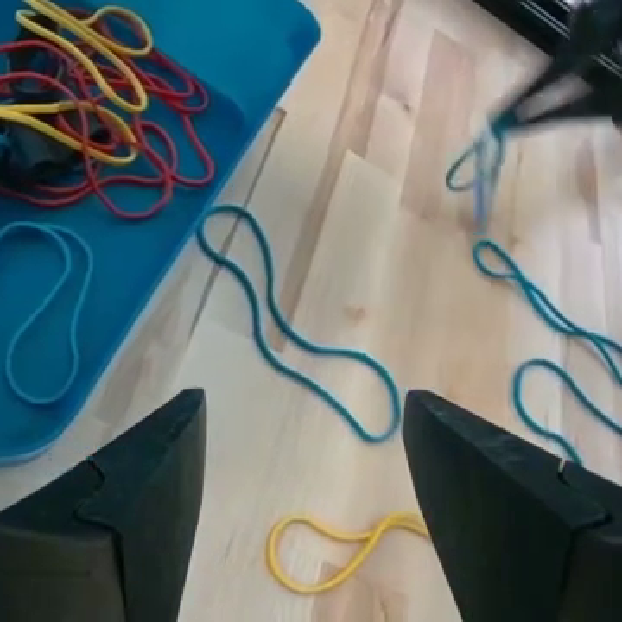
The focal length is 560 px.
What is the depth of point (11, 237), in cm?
23.5
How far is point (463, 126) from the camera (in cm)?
42.1
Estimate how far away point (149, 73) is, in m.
0.306
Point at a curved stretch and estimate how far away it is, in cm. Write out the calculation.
Pixel: (374, 437)
Edge pixels: (200, 220), (389, 436)
Size in the image = sqrt((389 - 200)^2 + (436 - 220)^2) = 287 px
True size ≈ 14.3 cm
Distance = focal length * true size / size in the image = 560 * 14.3 / 287 = 27.9 cm
